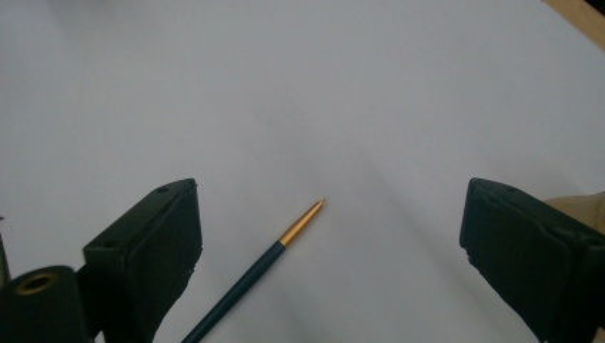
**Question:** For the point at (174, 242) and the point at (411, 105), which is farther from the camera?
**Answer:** That would be the point at (411, 105).

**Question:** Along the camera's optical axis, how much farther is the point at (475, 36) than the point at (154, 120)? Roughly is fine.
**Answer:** About 86 mm further away.

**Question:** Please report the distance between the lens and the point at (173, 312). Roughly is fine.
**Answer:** It's roughly 162 mm from the lens.

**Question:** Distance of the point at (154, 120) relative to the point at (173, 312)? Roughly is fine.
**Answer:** 122 mm

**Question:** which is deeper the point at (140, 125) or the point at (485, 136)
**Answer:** That's the point at (485, 136).

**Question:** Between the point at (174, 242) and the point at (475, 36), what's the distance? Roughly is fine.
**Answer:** Estimated: 329 mm.

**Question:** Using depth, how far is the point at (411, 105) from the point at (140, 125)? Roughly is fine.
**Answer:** About 200 mm, straight-line.

